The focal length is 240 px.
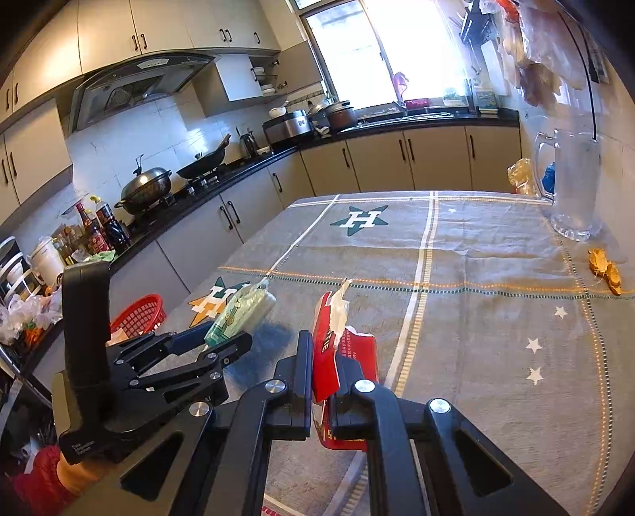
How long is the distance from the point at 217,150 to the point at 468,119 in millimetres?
1361

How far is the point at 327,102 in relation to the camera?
159.3cm

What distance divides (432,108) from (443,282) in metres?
1.739

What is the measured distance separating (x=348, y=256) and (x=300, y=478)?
10.66 inches

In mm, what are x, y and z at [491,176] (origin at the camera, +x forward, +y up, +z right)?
(1012, 545, 1000)

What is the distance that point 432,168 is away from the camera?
3.905 ft

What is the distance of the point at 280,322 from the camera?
26.5 centimetres

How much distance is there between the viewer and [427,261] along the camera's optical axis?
268mm

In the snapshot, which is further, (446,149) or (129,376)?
(446,149)

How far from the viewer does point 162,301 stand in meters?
0.385

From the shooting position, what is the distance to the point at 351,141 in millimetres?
1337

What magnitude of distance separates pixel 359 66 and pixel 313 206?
1799 millimetres

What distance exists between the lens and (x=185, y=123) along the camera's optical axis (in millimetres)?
1304

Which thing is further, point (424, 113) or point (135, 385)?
point (424, 113)

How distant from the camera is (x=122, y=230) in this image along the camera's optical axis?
86.0cm

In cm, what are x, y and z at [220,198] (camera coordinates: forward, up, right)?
(107.2, 36.5, -44.8)

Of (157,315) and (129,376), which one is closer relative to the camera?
(129,376)
